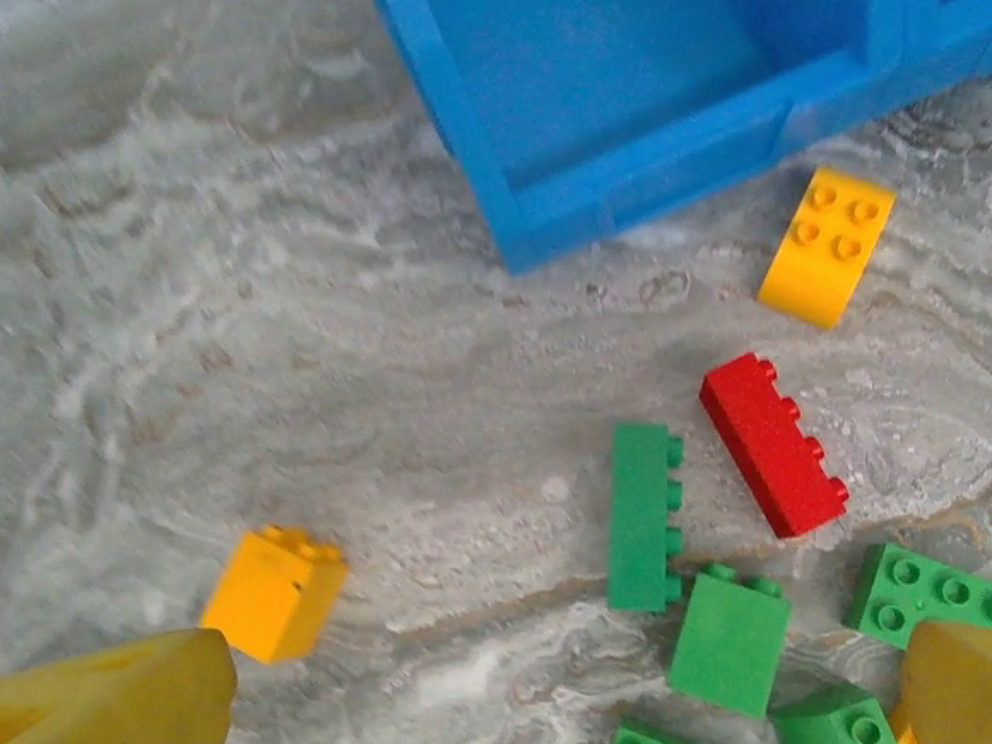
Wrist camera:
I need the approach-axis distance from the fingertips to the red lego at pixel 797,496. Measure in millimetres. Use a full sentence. The forward offset of the red lego at pixel 797,496 from the gripper's fingertips along the gripper's pointing direction is 122 mm.
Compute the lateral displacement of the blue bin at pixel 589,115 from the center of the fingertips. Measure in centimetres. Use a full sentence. Laterally, the blue bin at pixel 589,115 lies away from the gripper tips by 1.1 cm to the right.
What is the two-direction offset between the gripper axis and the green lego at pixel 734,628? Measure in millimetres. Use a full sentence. The in-plane displacement from the gripper axis to the green lego at pixel 734,628 amounts to 56 mm to the right and 85 mm down.
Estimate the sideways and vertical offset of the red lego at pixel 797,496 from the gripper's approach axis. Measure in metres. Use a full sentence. The sideways and vertical offset from the gripper's axis to the red lego at pixel 797,496 is 0.079 m to the right and 0.051 m down.
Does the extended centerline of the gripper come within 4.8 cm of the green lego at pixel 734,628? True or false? false
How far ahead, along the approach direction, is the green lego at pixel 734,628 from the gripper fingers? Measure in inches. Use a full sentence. Measured along the approach axis, the fingertips are short of the green lego at pixel 734,628 by 3.8 in.
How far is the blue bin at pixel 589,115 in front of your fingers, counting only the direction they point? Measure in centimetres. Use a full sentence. The approach depth from the fingertips to the blue bin at pixel 589,115 is about 25.8 cm.
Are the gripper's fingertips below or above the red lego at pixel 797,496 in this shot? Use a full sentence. In the shot, the gripper's fingertips are below the red lego at pixel 797,496.
